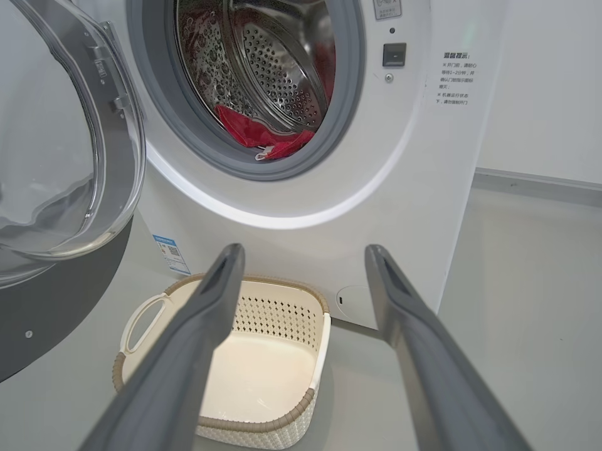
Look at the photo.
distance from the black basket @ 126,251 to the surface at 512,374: Black basket not visible
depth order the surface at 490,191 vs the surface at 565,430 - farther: The surface at 490,191
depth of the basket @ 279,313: 52.4 cm
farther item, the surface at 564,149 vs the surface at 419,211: The surface at 564,149
